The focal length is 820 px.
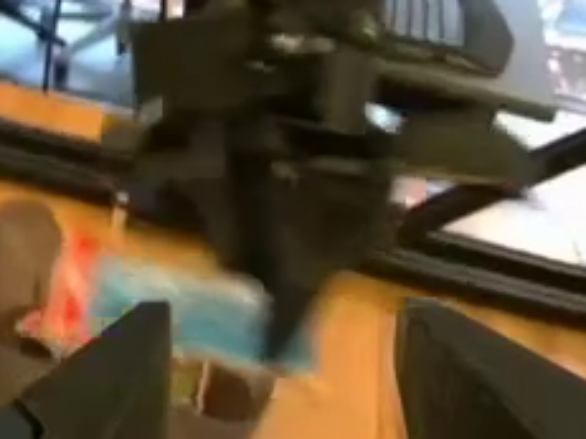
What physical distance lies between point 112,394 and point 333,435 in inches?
18.83

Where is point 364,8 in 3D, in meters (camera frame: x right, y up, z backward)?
(0.026, 0.081, -0.318)

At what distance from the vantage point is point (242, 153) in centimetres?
30.5

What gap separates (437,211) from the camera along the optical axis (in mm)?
685

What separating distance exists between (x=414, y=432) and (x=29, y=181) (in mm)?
646

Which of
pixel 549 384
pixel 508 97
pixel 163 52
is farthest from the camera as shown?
pixel 508 97

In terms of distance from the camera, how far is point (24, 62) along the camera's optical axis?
287.0 cm

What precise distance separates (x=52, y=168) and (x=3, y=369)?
0.321 metres

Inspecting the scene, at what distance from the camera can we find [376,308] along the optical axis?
66.9 cm

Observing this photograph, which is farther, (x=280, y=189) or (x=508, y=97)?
(x=508, y=97)

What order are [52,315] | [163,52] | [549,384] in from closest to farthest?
[549,384] < [163,52] < [52,315]

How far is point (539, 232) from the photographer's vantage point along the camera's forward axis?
2.718ft

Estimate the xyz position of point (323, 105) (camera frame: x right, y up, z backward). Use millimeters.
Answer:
(10, 42, -302)

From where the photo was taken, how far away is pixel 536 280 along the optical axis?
0.743 metres

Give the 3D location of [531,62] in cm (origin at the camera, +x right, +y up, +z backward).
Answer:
(29.7, 20.0, -107.8)

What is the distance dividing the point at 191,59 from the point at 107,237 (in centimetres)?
40.0

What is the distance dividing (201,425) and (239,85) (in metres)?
0.201

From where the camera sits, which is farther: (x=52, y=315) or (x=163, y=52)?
(x=52, y=315)

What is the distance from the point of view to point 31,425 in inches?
2.67

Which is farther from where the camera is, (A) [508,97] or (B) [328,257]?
(A) [508,97]

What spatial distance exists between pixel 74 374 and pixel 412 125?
22.4cm

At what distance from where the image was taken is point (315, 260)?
315mm

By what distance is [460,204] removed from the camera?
680mm
